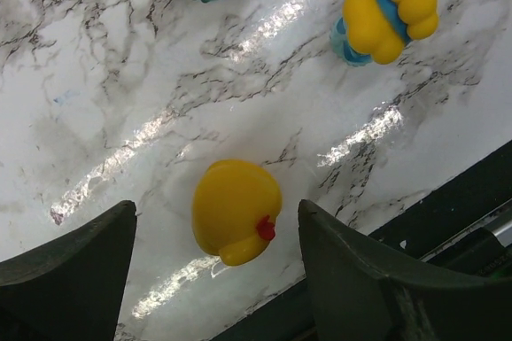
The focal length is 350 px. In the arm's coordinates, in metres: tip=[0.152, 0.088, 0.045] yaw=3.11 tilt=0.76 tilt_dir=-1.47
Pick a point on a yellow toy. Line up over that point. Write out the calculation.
Yellow toy: at (237, 198)
Where the gripper would land: (216, 210)
Gap right in the image ≈ 0.011 m
Gap up in the image ≈ 0.008 m
Image right, in the arm's axes = (cos(yaw), sin(yaw)) = (cos(3.11), sin(3.11)) = (-1.000, 0.032)
Image up, in the arm's axes = (-sin(yaw), cos(yaw)) = (-0.032, -1.000)
Move = gap right × image right + gap up × image up = 0.011 × (-1.000, 0.032) + 0.008 × (-0.032, -1.000) = (-0.011, -0.008) m
Target = tip + move = (0.152, 0.088) + (-0.011, -0.008) = (0.141, 0.080) m
Length of the move = √((-0.011)² + (-0.008)²) = 0.014 m
Lined up before the move (within 0.02 m)? 0.014 < 0.02, so yes
